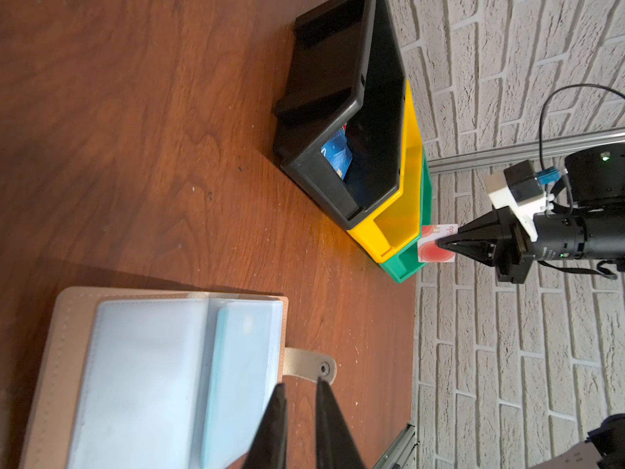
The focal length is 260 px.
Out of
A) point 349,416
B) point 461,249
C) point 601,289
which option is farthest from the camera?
point 601,289

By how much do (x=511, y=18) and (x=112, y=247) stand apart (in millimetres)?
697

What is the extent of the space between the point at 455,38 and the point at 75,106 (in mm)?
651

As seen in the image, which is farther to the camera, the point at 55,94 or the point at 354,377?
the point at 354,377

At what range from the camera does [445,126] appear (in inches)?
29.73

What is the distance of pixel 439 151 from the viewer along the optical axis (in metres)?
0.860

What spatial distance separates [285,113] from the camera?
0.221 meters

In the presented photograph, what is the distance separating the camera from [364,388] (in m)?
0.407

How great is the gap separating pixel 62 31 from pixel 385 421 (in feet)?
2.037

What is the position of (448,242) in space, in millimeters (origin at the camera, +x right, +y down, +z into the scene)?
(214, 13, 422)

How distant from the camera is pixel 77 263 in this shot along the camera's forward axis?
0.367ft

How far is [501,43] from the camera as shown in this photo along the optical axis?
1.755ft

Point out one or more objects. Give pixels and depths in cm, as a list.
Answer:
- card holder (68, 344): 10.4 cm

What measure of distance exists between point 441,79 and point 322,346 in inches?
24.76

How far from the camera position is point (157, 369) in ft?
0.441

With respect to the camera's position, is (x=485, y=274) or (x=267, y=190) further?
(x=485, y=274)

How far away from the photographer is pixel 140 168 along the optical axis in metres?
0.135

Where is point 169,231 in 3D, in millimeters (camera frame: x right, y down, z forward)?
(-82, -2, 148)
